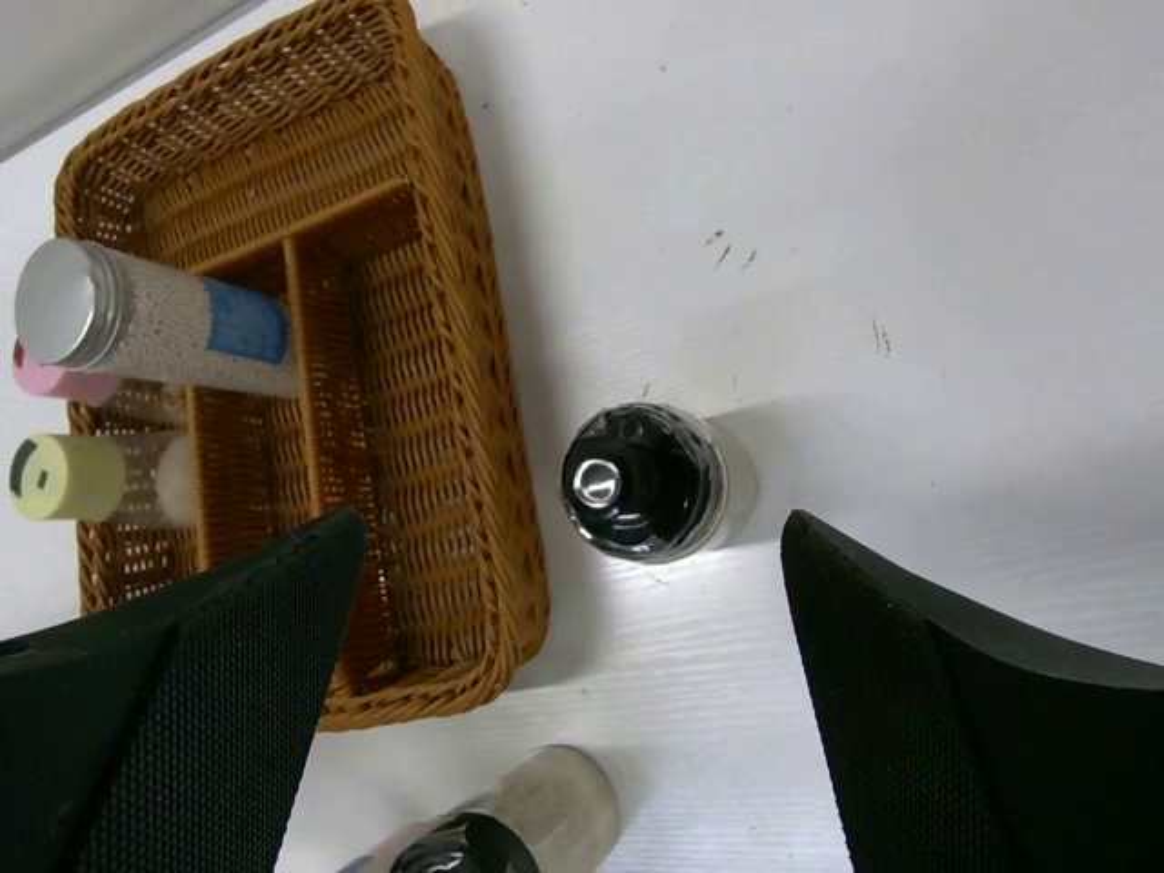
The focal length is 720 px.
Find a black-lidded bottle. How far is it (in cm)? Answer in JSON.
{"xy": [657, 481], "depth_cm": 24.8}
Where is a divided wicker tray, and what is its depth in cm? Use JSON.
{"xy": [301, 171], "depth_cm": 46.8}
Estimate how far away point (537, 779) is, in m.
0.338
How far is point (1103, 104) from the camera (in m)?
0.311
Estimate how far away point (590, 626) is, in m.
0.377
